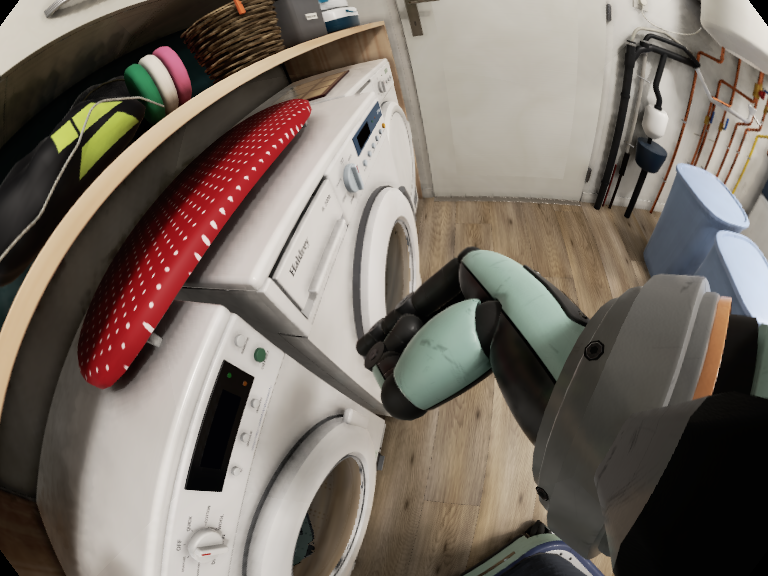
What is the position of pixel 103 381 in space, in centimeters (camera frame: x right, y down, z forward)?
(-31.0, 10.3, 18.5)

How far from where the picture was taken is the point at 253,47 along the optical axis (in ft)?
1.258

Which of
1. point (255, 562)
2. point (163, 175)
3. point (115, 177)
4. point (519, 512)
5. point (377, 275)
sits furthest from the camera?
point (519, 512)

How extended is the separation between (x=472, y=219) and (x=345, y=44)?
3.572ft

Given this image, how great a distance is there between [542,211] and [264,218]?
148.4cm

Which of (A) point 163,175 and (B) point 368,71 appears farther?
(B) point 368,71

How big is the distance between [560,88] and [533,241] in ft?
2.525

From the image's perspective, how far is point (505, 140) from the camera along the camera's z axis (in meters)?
1.163

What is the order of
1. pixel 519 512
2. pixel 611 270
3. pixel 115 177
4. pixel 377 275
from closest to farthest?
pixel 115 177 → pixel 377 275 → pixel 519 512 → pixel 611 270

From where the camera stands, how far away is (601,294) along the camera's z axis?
3.259 ft

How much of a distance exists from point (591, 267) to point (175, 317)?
1.486 meters

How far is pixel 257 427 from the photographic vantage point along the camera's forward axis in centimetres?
29.6

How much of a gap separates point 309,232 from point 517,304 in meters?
0.330

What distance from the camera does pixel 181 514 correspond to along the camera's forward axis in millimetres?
160

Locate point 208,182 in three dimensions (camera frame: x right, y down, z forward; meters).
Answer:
(-0.260, -0.156, 0.338)

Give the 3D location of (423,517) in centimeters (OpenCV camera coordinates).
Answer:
(13.2, 76.8, 71.1)

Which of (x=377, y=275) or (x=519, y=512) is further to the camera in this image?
(x=519, y=512)

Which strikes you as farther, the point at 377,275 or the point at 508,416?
the point at 508,416

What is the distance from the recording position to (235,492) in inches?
9.44

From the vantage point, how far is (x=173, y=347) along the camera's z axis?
0.243 meters

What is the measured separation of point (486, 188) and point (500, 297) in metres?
1.568

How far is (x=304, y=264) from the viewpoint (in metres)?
0.352

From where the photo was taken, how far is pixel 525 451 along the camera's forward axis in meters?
0.759
